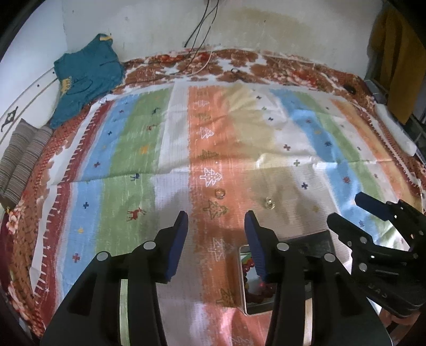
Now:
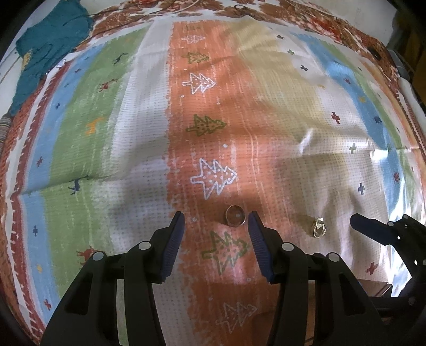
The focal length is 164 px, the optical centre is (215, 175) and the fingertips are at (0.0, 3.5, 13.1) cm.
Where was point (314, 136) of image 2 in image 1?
[266, 157]
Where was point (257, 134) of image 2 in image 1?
[232, 158]
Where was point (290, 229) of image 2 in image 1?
[251, 203]
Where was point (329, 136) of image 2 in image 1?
[276, 157]
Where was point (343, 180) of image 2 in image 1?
[288, 180]
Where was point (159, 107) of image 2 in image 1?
[184, 144]
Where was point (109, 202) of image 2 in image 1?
[157, 184]
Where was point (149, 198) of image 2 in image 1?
[179, 184]
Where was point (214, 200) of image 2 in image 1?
[210, 187]
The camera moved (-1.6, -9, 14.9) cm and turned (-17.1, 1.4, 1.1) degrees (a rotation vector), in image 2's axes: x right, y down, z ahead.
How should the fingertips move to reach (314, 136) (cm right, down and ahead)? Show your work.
In image 1: (266, 157)
Lens distortion: too large to triangulate
Depth ≈ 16.0 cm
Right of the camera ≈ 11.3 cm
Down from the camera ≈ -4.5 cm
From the fingertips = (right, down, depth) - fingertips = (11.3, -4.5, 16.0) - (0.0, 3.5, 13.1) = (11.3, -8.0, 2.9) cm
Between the fingers? no
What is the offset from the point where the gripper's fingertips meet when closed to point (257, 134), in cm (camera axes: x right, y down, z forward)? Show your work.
In image 1: (232, 158)
Lens distortion: small
With the camera's turn undone = (232, 158) rotated by (17.1, -1.4, -1.1) degrees = (228, 105)
Shift in x = 228 - 257 = -29 px
Pixels from centre = 228 - 215 = 13 px
Depth = (focal length · move right - pixels from centre · move ahead) / shift = (164 · (-1.6) - 13 · 14.9) / (-29) = (-262.4 - 193.7) / (-29) = -456.1 / (-29) = 15.7 cm
Right of the camera ≈ 4.1 cm
Down from the camera ≈ -4.1 cm
From the fingertips = (right, down, depth) - fingertips = (4.1, -4.1, 15.7) - (0.0, 3.5, 13.1) = (4.1, -7.6, 2.6) cm
Between the fingers? no
